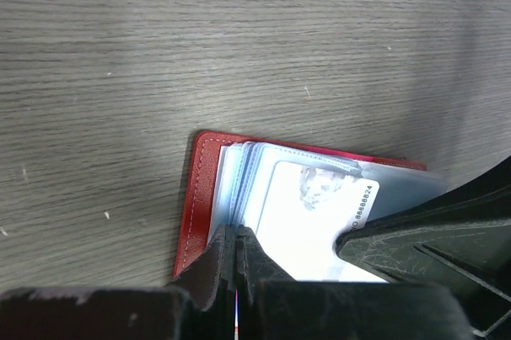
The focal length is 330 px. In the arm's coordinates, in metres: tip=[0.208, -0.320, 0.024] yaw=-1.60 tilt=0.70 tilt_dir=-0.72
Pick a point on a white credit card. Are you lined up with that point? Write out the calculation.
White credit card: pixel (313, 204)
Going straight down, the gripper lands at: (222, 224)
Offset right in the image ≈ 0.039 m
Offset up in the image ≈ 0.010 m
Image right, in the arm's axes = (cos(yaw), sin(yaw)) = (cos(-1.60), sin(-1.60)) = (-0.029, -1.000)
Image up, in the arm's axes = (-sin(yaw), cos(yaw)) = (1.000, -0.029)
Move = offset right * image right + offset up * image up = 0.039 * (-0.029, -1.000) + 0.010 * (1.000, -0.029) = (0.009, -0.039) m
New position = tip + move = (0.208, -0.320) + (0.009, -0.039) = (0.217, -0.359) m
Distance to move = sqrt(0.009^2 + (-0.039)^2) = 0.040 m
Lined up (within 0.02 m)? 0.040 >= 0.02, so no
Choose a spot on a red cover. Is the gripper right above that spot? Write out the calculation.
Red cover: pixel (201, 187)
Going straight down, the gripper lands at: (222, 224)
Offset right in the image ≈ -0.012 m
Offset up in the image ≈ 0.022 m
Image right, in the arm's axes = (cos(yaw), sin(yaw)) = (cos(-1.60), sin(-1.60)) = (-0.029, -1.000)
Image up, in the arm's axes = (-sin(yaw), cos(yaw)) = (1.000, -0.029)
Move = offset right * image right + offset up * image up = -0.012 * (-0.029, -1.000) + 0.022 * (1.000, -0.029) = (0.022, 0.011) m
New position = tip + move = (0.208, -0.320) + (0.022, 0.011) = (0.230, -0.309) m
Distance to move = sqrt(0.022^2 + 0.011^2) = 0.025 m
Lined up (within 0.02 m)? 0.025 >= 0.02, so no
